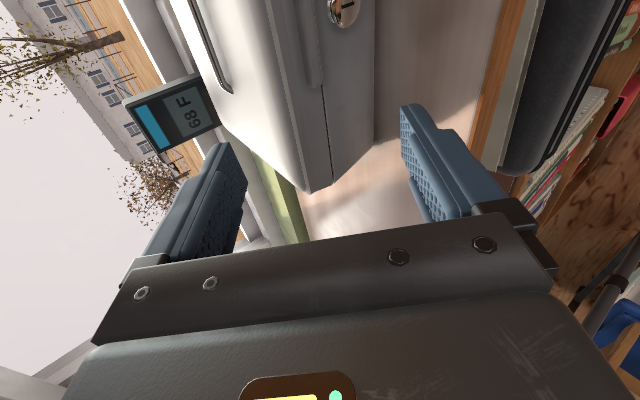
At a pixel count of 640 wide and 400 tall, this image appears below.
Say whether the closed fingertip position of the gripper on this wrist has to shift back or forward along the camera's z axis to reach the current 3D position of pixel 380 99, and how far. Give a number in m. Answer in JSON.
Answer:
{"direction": "forward", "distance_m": 0.067}

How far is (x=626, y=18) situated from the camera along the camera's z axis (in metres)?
0.335

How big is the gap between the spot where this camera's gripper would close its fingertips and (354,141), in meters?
0.084

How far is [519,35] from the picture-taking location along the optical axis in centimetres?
18.7

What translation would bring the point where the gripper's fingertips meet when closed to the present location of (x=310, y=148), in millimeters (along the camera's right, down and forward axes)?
(-5, -8, 48)

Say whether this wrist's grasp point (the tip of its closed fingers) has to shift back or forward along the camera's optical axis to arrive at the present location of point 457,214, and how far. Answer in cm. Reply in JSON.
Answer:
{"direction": "back", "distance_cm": 6.9}

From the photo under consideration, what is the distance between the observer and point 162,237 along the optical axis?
98 millimetres

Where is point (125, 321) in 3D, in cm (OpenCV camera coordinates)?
(-4.3, 2.7, 6.3)

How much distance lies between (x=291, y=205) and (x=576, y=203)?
942mm

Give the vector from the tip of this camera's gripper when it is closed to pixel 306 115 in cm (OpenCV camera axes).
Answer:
(-0.7, -2.6, 3.0)

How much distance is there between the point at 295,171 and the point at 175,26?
0.291 meters

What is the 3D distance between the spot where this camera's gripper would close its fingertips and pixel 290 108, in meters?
0.040

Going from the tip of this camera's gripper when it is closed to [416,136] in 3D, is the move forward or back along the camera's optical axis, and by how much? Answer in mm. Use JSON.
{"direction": "back", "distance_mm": 37}

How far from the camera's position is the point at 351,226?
1.267 feet

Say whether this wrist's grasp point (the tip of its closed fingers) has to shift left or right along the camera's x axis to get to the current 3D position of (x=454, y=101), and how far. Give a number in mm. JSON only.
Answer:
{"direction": "right", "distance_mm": 82}

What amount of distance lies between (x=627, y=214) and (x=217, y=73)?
1.131 m

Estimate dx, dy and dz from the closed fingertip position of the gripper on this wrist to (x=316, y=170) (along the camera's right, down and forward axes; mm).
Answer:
(-1, 5, 63)

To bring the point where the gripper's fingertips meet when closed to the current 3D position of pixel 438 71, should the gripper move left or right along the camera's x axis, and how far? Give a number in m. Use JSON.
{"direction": "right", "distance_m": 0.072}

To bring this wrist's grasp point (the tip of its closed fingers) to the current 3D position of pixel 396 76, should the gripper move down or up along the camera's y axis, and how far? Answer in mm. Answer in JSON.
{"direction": "up", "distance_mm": 57}

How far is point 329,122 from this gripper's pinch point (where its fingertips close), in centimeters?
5.2
